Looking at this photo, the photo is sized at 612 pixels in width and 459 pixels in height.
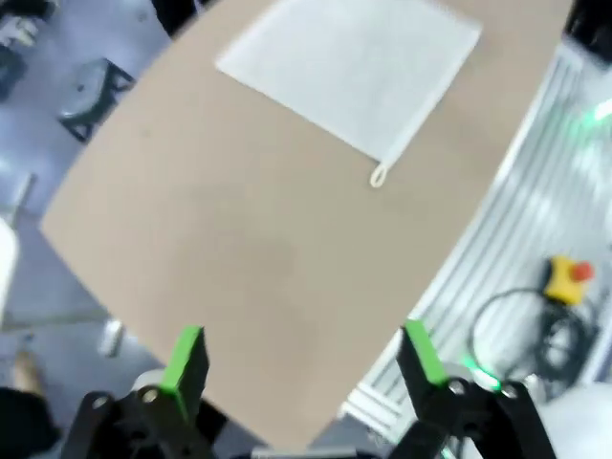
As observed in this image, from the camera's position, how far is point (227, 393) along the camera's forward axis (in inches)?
17.65

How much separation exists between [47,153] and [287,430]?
1.856 m

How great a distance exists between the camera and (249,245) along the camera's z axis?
47.5 cm

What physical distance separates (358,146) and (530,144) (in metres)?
0.414

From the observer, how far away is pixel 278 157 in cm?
49.0

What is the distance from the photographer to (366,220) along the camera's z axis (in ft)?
1.533

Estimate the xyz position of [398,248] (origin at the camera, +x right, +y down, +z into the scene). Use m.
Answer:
(0.126, 0.017, 0.458)

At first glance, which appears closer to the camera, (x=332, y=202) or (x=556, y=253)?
(x=332, y=202)

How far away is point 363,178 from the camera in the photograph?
477 mm

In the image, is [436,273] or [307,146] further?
[307,146]

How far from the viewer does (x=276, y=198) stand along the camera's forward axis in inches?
18.95

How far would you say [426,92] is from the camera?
0.492 m

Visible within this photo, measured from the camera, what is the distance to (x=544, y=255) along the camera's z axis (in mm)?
566

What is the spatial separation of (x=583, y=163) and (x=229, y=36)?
0.782 metres

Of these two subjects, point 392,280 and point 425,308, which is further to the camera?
point 425,308

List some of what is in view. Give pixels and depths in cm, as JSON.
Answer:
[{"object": "red button", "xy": [584, 271], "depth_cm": 45.7}, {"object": "towel", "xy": [354, 62], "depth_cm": 50.8}]

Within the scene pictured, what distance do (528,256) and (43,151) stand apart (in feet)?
6.960

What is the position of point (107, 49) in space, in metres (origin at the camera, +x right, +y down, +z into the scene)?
(-1.101, -1.040, 1.526)
